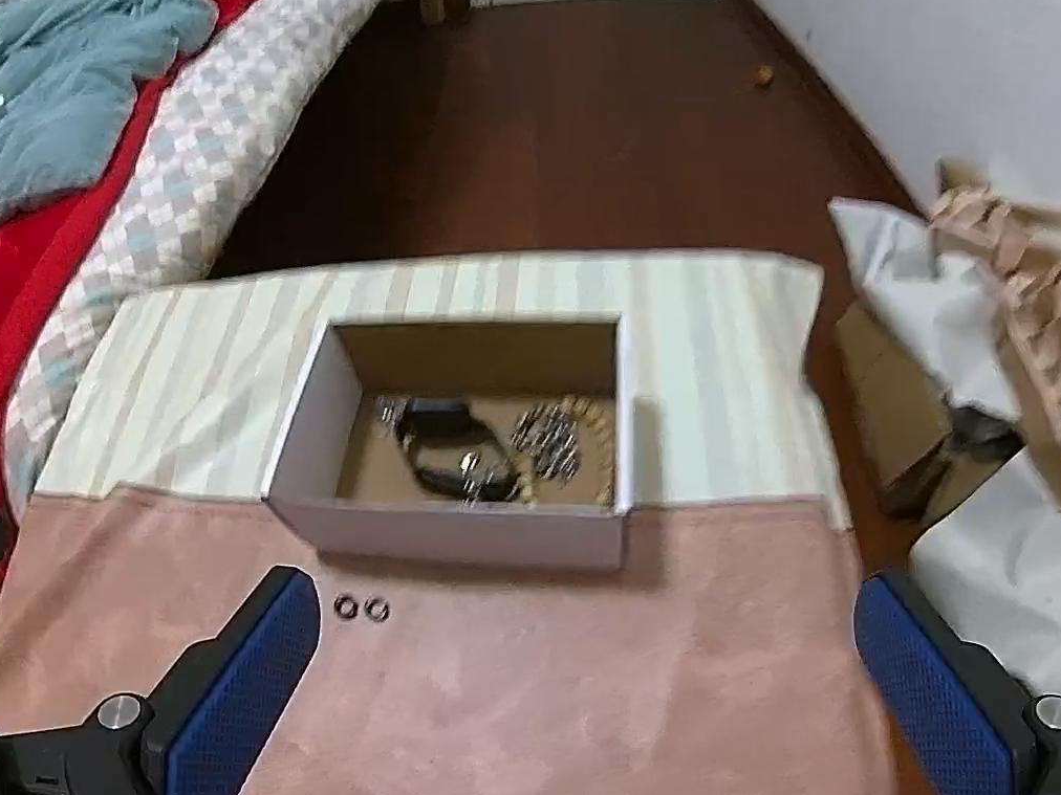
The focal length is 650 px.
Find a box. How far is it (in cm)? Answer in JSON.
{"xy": [377, 515], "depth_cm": 29.3}
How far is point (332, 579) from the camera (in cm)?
33.5
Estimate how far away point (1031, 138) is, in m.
0.726
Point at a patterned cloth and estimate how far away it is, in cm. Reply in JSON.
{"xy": [225, 118], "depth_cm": 67.7}
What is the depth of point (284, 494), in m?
0.307
